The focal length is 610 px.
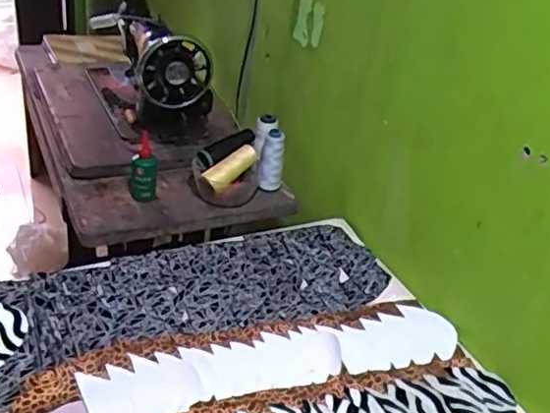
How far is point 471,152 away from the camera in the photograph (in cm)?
77.3

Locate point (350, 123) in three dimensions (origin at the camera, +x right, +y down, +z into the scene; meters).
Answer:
(0.132, -0.146, 1.074)

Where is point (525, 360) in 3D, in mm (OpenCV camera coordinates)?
(312, 191, 768)

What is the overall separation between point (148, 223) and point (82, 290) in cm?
21.4

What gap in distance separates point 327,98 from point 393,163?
24.9cm

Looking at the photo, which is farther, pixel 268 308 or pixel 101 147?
pixel 101 147

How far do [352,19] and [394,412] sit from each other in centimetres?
63.1

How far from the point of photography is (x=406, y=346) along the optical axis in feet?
2.697

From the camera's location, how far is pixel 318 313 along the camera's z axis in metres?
0.868

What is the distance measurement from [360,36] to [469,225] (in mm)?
389

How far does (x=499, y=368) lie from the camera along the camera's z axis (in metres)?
0.804

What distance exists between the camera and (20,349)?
28.43 inches

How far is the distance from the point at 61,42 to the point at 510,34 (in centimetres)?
134.0

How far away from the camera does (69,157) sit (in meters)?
1.144

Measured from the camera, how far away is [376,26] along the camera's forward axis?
0.975 metres

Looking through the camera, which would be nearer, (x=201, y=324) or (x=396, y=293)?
(x=201, y=324)

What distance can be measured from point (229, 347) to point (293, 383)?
99mm

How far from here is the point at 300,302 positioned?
88.0 cm

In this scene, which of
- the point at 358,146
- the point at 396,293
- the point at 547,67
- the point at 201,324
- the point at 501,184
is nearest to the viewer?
the point at 547,67

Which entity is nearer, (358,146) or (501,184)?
(501,184)

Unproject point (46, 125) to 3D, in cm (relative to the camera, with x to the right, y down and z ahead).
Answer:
(-49.9, -17.7, 133.8)

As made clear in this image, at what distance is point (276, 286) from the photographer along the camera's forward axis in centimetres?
90.3

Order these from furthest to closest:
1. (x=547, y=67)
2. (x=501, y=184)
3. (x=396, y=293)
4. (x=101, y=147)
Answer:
(x=101, y=147)
(x=396, y=293)
(x=501, y=184)
(x=547, y=67)
